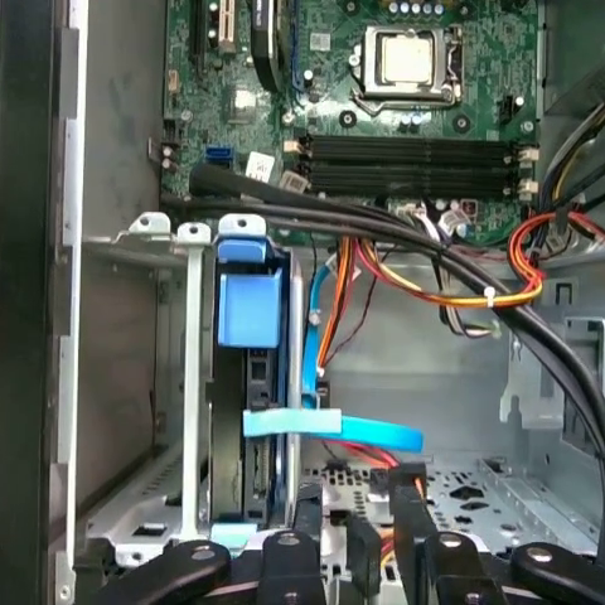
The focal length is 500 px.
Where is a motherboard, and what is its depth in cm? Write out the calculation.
Pixel: (357, 100)
Opposite edges: (164, 118), (536, 123)
Size in pixels = √((536 − 164)² + (123 − 118)²) = 372 px
Physical size ≈ 24.3 cm
Distance = focal length × physical size ÷ size in pixels = 500 × 24.3 ÷ 372 = 32.7 cm
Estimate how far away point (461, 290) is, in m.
0.275
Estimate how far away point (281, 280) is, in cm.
19.3
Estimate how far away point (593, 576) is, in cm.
9.8
